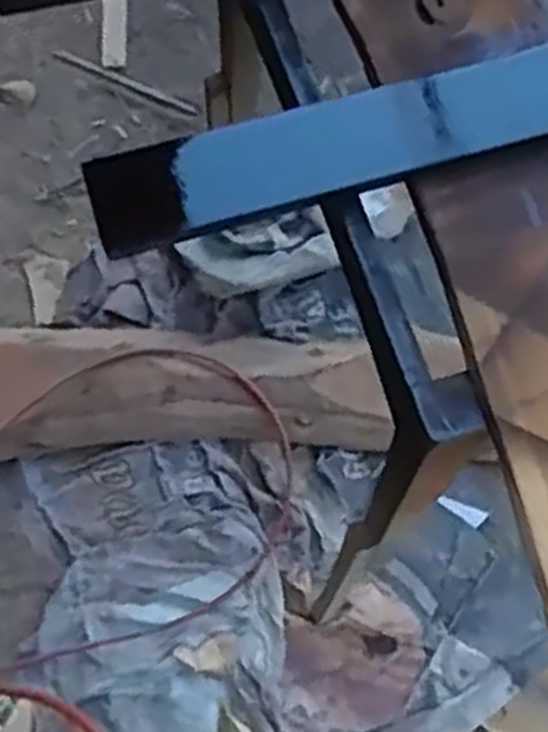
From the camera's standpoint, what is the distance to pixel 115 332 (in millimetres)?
1477

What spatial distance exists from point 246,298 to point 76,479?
0.370 metres

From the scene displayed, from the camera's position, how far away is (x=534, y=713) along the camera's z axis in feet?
4.284

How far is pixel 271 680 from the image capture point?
1346mm

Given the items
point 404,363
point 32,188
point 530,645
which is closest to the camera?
point 404,363

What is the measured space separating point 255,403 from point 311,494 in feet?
0.521

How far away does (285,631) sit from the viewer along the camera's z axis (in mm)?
1357

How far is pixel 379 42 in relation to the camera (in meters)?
0.808

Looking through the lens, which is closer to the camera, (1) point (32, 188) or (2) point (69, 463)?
(2) point (69, 463)

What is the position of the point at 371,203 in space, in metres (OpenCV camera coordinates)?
(0.155, -0.256, 1.505)

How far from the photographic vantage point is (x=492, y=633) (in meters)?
1.333

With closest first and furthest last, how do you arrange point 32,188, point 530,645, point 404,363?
point 404,363 < point 530,645 < point 32,188

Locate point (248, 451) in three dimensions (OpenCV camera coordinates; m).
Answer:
(-0.037, 0.127, 1.426)

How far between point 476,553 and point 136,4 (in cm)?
105.0

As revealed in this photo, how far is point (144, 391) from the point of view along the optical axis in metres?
1.425

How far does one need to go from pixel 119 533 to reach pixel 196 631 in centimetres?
18.1

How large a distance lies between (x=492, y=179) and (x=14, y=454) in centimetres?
90.1

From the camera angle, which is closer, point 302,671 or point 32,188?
point 302,671

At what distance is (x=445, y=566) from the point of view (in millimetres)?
1373

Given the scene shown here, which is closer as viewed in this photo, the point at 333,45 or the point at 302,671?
the point at 302,671

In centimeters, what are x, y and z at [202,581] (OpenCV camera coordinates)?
(-10.2, 31.0, 138.6)

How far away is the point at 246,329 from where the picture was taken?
4.878 ft

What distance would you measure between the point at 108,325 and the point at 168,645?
0.486m
